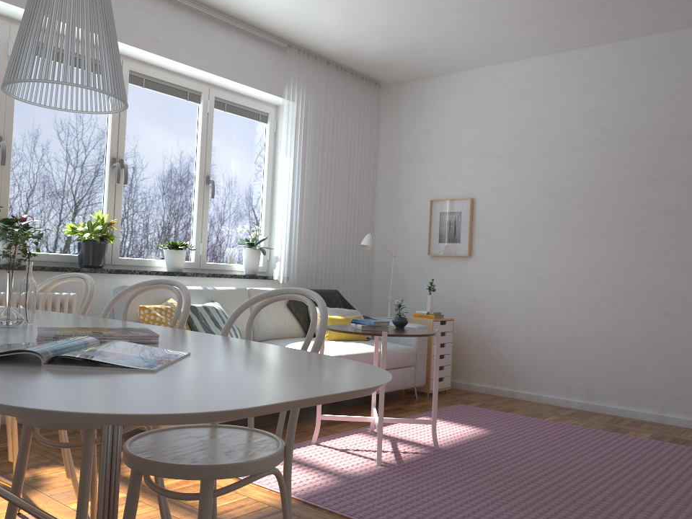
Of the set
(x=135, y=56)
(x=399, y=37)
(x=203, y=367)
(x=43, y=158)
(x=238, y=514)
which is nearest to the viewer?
(x=203, y=367)

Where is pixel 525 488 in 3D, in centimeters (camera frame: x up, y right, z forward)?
(-107, 84, 297)

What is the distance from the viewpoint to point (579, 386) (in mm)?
5056

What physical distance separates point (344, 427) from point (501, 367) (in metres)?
1.96

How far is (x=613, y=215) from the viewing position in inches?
195

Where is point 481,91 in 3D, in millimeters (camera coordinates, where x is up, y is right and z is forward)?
(1514, 1223, 5758)

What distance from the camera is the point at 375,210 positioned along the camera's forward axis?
6458mm

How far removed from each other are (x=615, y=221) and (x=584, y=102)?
3.30 ft

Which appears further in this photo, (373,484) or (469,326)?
(469,326)

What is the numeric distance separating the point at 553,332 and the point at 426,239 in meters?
1.49

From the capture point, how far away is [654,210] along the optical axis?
4.77 metres

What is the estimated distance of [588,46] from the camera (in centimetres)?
515

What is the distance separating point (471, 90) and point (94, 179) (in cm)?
335

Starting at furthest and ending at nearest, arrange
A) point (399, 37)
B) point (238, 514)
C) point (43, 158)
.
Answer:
1. point (399, 37)
2. point (43, 158)
3. point (238, 514)

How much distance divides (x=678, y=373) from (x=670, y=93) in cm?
207

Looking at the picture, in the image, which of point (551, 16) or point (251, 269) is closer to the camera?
point (551, 16)

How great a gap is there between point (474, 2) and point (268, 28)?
1.65 m

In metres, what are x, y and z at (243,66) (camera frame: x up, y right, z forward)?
(1.53, -0.82, 5.10)

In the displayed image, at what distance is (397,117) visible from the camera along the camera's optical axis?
6.35 meters

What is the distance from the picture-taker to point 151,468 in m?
1.46

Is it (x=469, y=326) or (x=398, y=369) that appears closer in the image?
(x=398, y=369)

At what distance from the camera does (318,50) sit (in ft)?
18.3

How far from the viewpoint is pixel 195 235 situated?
505 cm
